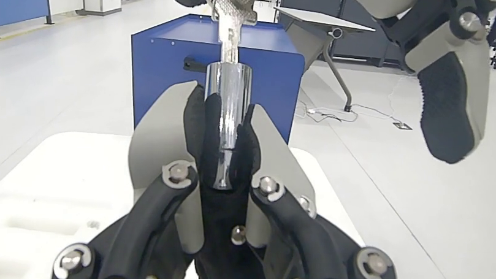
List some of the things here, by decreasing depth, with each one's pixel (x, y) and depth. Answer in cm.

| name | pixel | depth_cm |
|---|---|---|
| white folding table | [312, 34] | 264.4 |
| blue metal cabinet | [160, 53] | 68.8 |

